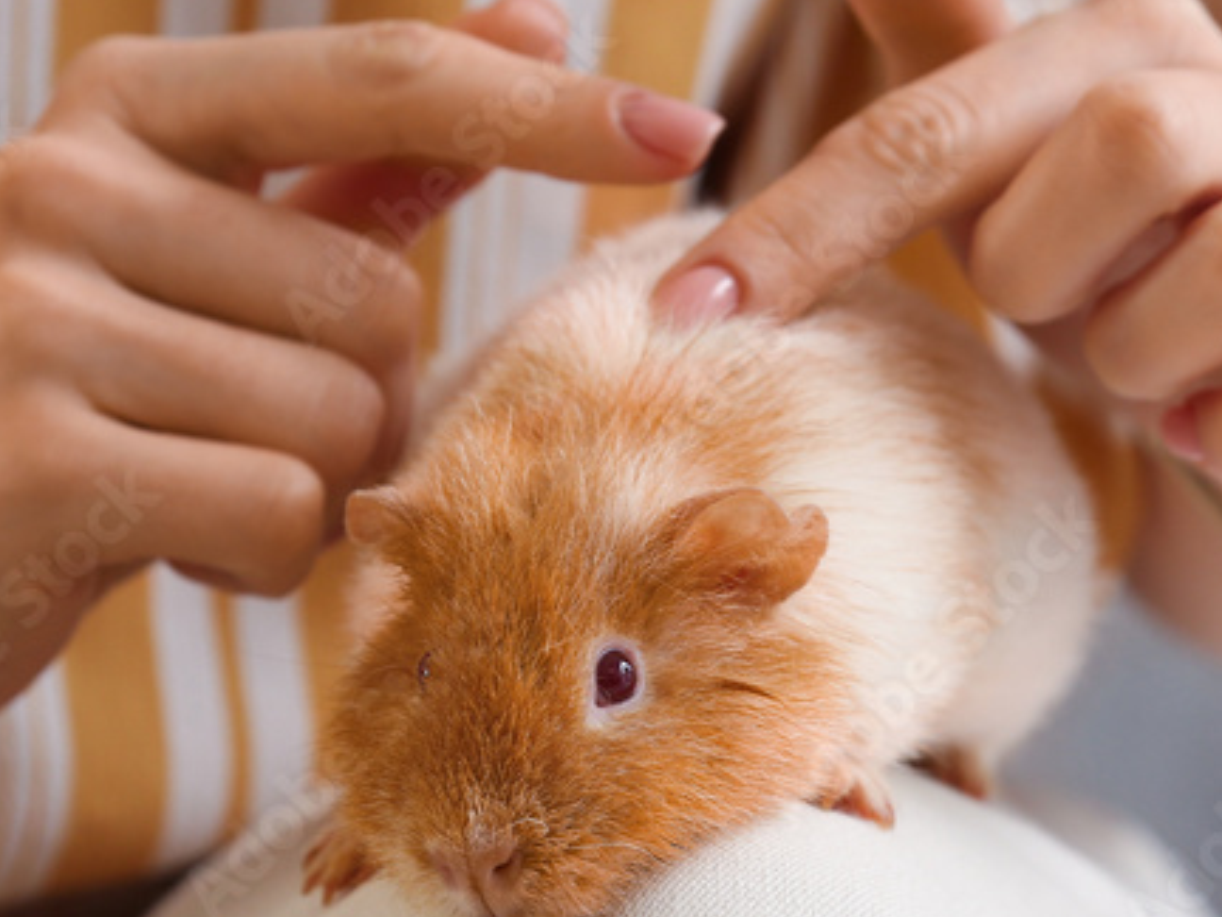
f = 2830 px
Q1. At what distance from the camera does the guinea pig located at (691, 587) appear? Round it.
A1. 0.35 m

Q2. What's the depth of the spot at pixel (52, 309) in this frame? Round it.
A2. 0.39 m

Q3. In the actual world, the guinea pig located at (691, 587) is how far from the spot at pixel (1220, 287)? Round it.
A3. 0.09 m

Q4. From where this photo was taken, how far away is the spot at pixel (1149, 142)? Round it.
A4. 0.37 m

